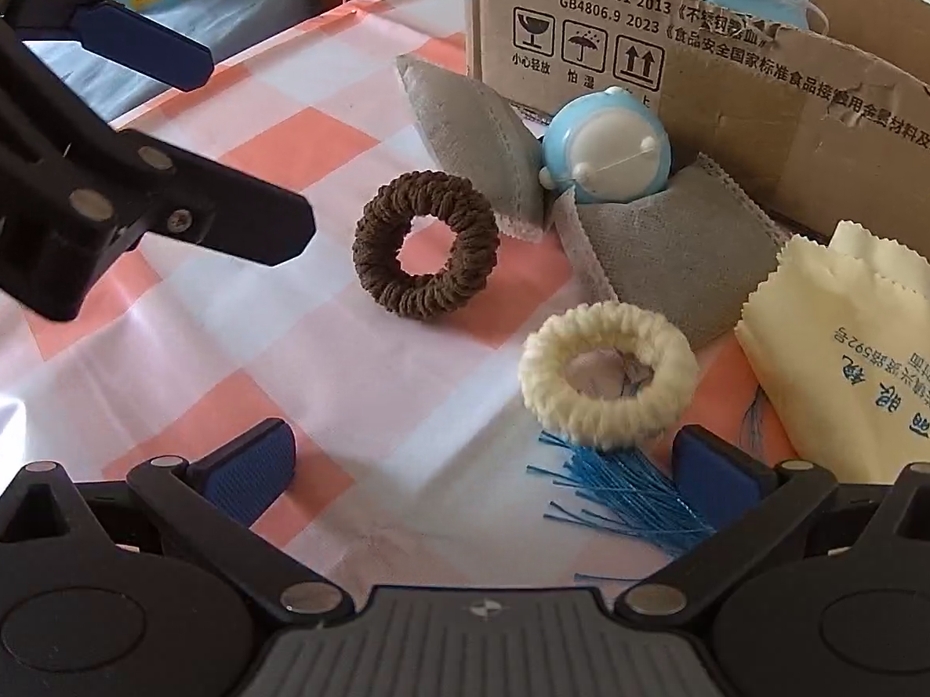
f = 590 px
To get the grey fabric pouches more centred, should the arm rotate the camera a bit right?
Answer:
Yes.
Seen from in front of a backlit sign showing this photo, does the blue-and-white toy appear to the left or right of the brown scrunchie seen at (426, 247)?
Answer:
Right.
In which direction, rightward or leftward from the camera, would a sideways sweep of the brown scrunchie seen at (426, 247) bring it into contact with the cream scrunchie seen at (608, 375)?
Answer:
Rightward.
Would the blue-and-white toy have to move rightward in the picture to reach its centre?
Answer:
No.
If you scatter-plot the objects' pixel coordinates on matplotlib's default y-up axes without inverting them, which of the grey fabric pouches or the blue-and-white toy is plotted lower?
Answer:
The blue-and-white toy.
